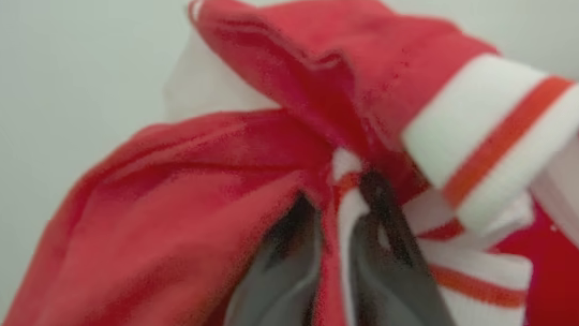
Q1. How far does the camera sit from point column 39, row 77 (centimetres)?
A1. About 46.6 centimetres.

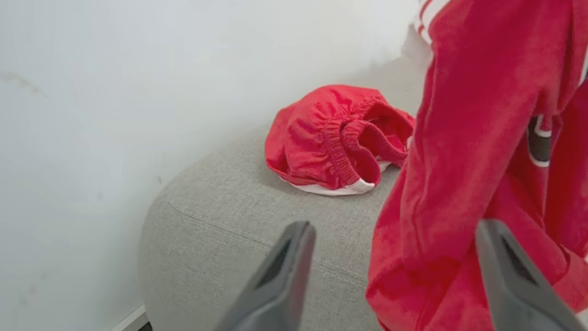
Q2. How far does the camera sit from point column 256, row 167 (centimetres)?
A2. About 47.7 centimetres.

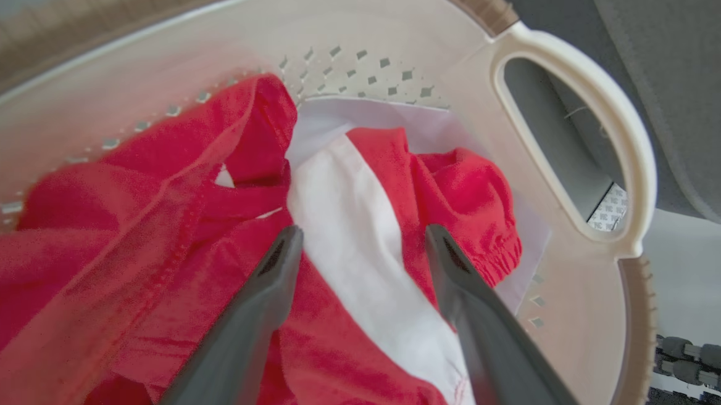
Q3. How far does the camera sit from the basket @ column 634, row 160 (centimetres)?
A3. About 10.4 centimetres.

